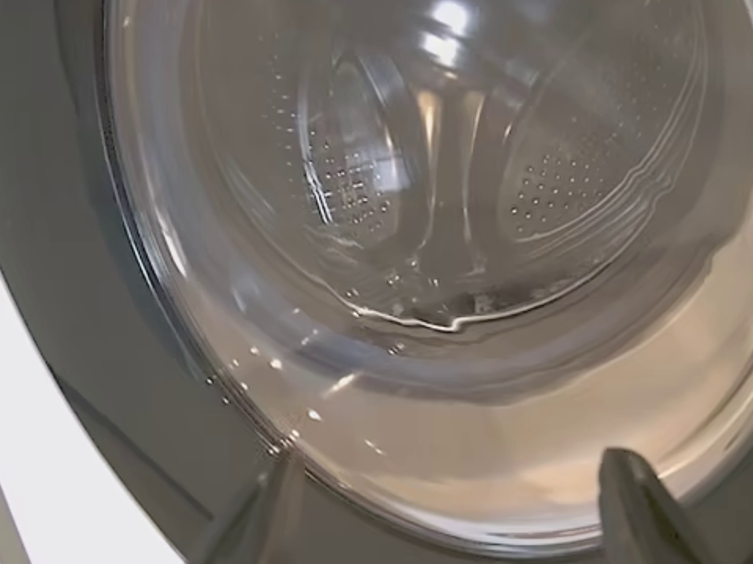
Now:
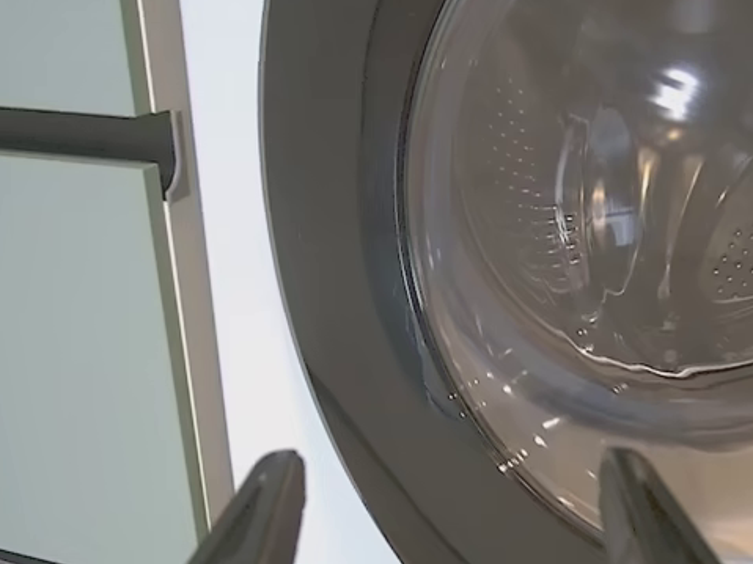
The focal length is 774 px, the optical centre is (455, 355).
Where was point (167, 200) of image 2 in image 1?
out of view
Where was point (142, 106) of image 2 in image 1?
out of view
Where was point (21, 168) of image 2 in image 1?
out of view
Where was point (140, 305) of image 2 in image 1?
out of view
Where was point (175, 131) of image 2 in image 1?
out of view
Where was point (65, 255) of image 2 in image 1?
out of view
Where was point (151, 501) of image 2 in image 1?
out of view
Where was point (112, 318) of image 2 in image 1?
out of view
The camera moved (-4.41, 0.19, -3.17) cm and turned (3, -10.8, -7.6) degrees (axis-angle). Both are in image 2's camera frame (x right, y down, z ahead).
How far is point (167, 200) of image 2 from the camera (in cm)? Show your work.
Same point in image 1: out of view, so can't triangulate
Depth ~ 49.6 cm
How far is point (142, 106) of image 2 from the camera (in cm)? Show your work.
Same point in image 1: out of view, so can't triangulate
Depth ~ 46.3 cm
